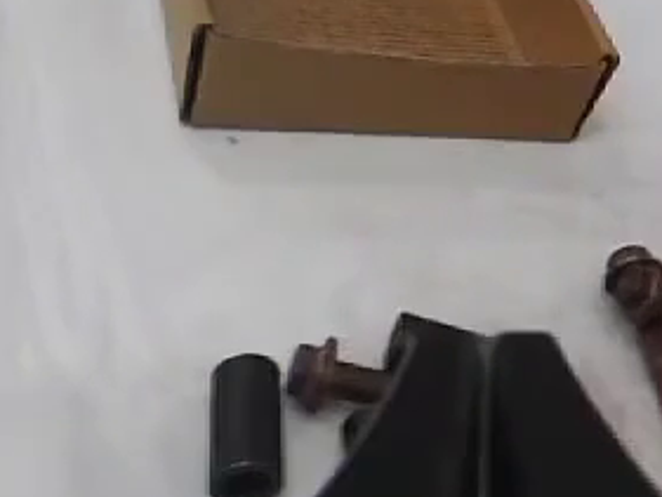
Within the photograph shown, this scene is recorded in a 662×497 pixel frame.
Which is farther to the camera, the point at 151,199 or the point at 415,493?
the point at 151,199

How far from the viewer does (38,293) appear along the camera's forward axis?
1.089ft

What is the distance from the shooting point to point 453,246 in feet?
1.246

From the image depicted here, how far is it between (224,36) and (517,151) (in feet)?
0.397

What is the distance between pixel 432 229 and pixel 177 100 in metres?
0.095

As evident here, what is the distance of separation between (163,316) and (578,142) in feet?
0.597

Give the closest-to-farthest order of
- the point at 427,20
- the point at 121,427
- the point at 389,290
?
the point at 121,427 < the point at 389,290 < the point at 427,20

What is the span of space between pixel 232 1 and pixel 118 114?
8.3 centimetres

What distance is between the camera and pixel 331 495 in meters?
0.087

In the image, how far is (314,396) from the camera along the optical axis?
316 mm

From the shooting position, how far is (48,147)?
375 millimetres

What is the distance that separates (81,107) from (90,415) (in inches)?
4.86

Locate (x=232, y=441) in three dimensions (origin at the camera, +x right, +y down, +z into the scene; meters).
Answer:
(-0.023, 0.046, 0.293)

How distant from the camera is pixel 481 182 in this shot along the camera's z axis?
0.406 m

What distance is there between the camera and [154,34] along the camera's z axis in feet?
1.406

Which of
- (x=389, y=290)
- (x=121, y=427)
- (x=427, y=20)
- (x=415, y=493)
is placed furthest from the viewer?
(x=427, y=20)

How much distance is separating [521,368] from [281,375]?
22.5 cm

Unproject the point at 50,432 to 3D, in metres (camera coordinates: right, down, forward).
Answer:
(-0.067, 0.044, 0.302)

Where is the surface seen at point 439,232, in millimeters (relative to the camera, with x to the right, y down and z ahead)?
(36, -5, 384)

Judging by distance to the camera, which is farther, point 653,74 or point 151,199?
point 653,74

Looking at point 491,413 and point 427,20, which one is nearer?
point 491,413

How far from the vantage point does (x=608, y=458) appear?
9.0 centimetres

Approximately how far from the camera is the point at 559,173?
42.1 cm
